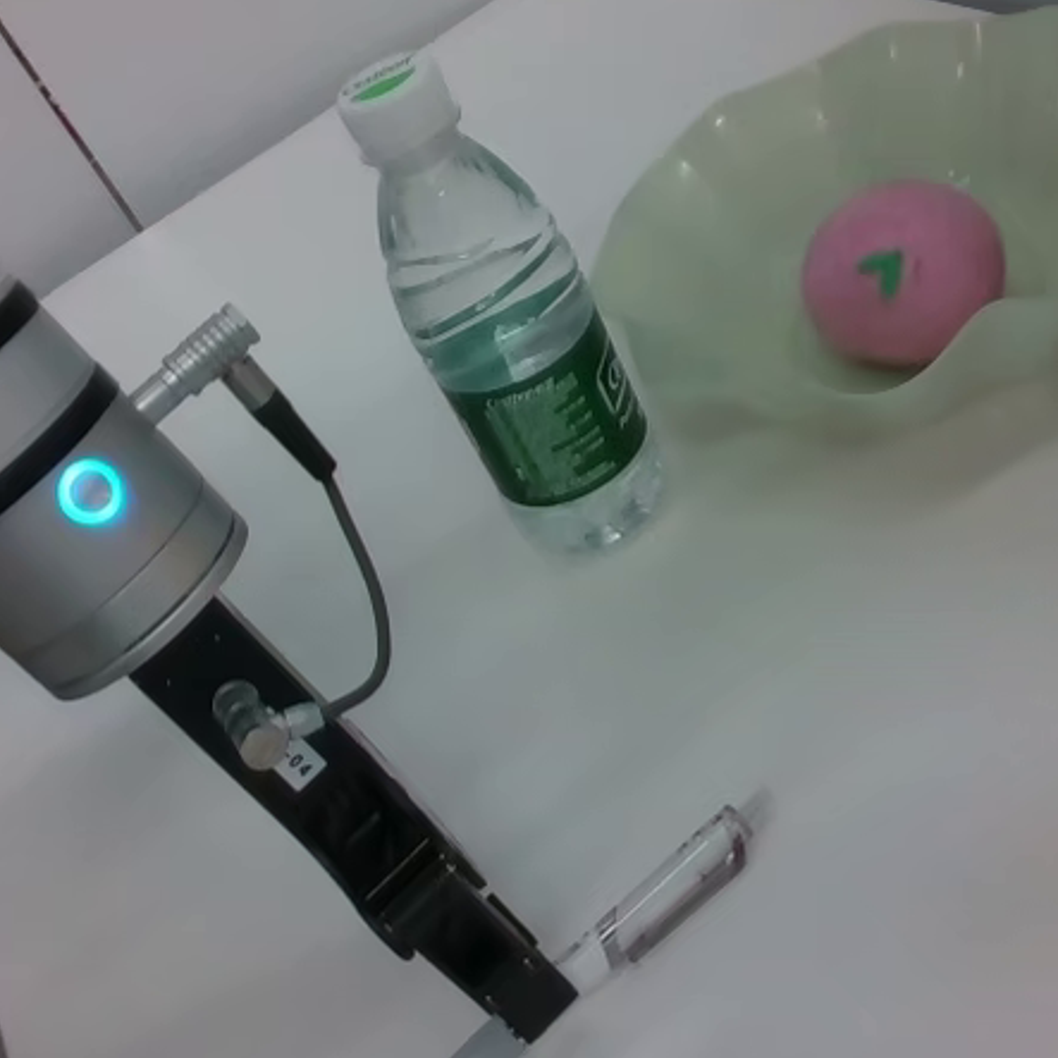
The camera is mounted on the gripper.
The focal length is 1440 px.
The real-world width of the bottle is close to 6.0 centimeters.
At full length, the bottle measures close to 18.3 centimeters.
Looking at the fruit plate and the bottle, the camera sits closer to the bottle.
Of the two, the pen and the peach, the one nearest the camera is the pen.
